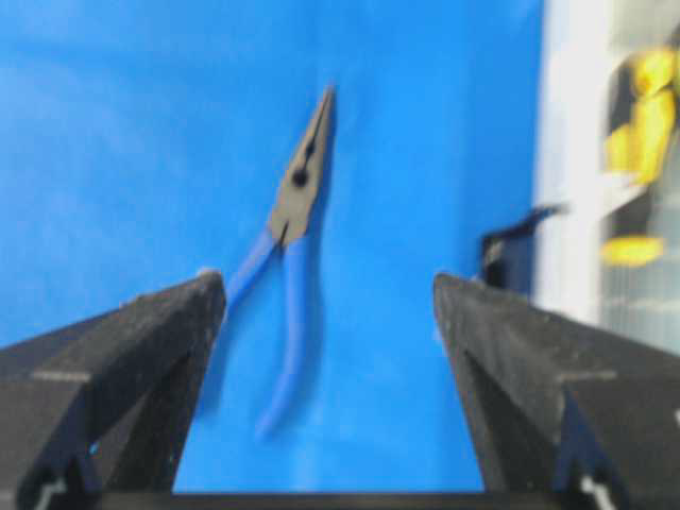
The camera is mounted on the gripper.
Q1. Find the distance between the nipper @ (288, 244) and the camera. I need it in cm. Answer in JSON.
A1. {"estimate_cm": 30.6}

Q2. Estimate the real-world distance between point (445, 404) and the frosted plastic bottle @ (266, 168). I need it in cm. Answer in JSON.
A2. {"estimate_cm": null}

